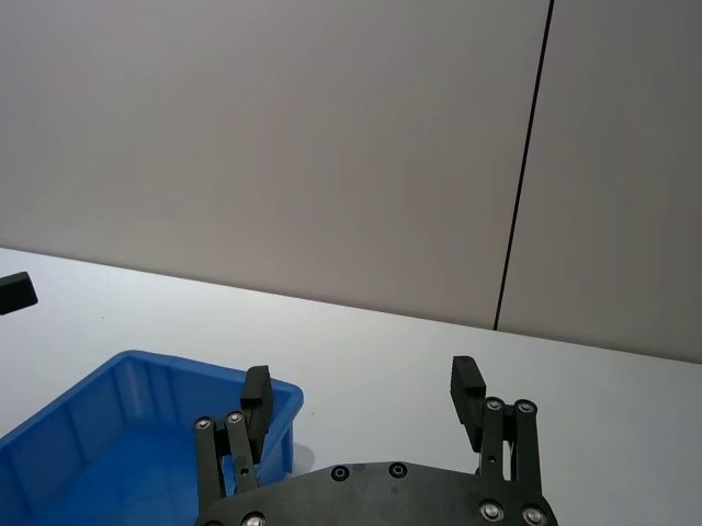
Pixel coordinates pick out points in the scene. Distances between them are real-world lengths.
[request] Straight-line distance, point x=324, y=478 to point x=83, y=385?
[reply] roughly 0.325 m
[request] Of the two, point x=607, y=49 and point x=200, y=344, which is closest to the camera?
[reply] point x=607, y=49
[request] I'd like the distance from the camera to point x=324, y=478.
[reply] roughly 0.103 m
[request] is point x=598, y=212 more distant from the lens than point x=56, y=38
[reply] no
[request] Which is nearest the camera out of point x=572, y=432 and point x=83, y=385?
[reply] point x=83, y=385
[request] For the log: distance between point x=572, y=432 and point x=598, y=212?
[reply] roughly 0.239 m
